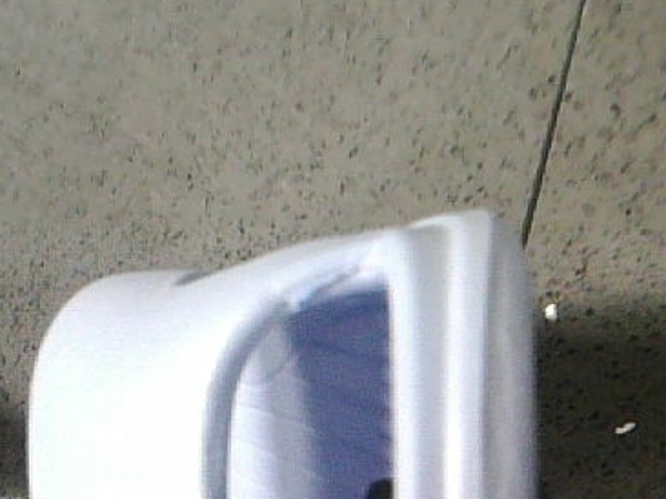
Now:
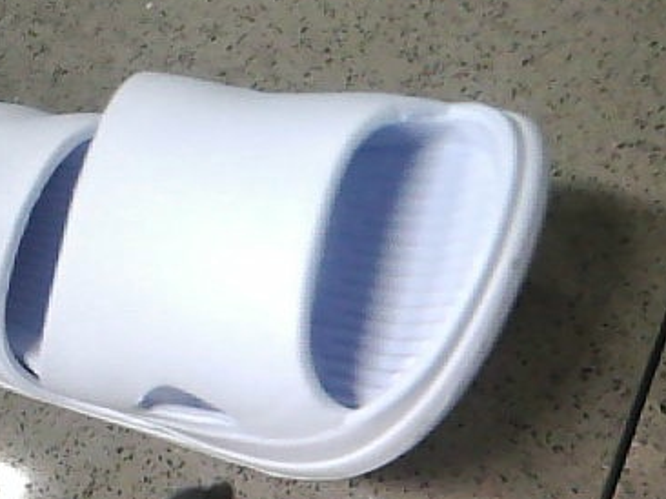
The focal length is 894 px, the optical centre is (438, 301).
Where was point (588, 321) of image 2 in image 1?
hidden
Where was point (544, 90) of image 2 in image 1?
[366, 182]
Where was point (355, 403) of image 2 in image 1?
out of view
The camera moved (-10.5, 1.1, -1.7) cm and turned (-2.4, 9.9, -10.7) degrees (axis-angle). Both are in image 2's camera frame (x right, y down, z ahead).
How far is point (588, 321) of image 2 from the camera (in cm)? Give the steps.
Match in image 1: hidden, so can't triangulate
Estimated depth ≈ 27.8 cm
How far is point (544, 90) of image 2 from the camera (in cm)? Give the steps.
Match in image 1: (366, 182)
Lens distortion: small
Corrected for the turn = (366, 182) rotated by (2.4, -9.9, 10.7) degrees = (235, 114)
Parallax in x = 235 − 544 = -309 px
Pixels from centre = 235 − 438 = -203 px
Depth = (focal length × move right − pixels from centre × move ahead) ÷ parallax = (894 × (-10.5) − (-203) × (-1.7)) ÷ (-309) = (-9387 − 345.1) ÷ (-309) = -9732.1 ÷ (-309) = 31.5 cm
